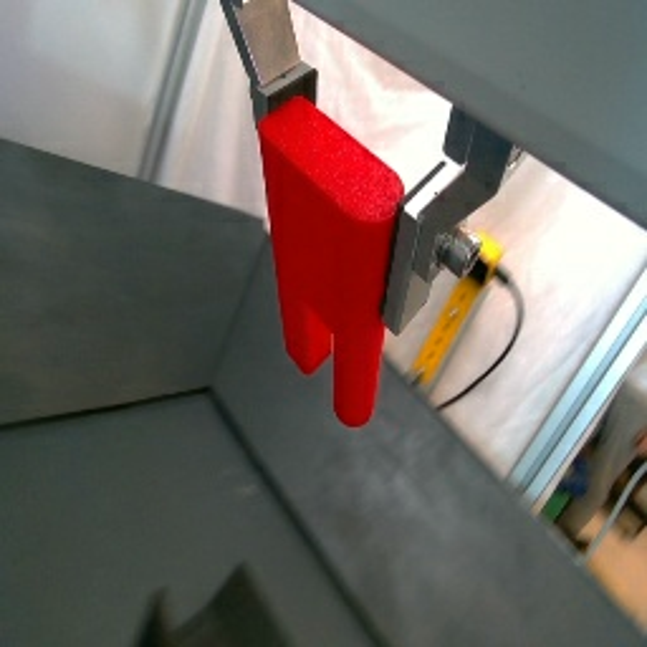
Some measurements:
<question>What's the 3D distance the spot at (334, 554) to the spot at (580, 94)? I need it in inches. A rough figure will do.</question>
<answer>Best guess: 18 in.</answer>
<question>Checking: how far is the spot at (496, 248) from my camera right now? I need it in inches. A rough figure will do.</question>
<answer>That's 20 in.</answer>
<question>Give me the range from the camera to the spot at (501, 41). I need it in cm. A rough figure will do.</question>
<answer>Estimated at 7 cm.</answer>
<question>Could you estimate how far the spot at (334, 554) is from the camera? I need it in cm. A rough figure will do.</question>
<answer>It's 46 cm away.</answer>
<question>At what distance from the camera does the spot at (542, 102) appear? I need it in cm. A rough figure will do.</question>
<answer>It's 7 cm away.</answer>
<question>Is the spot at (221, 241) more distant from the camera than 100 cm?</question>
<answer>No</answer>
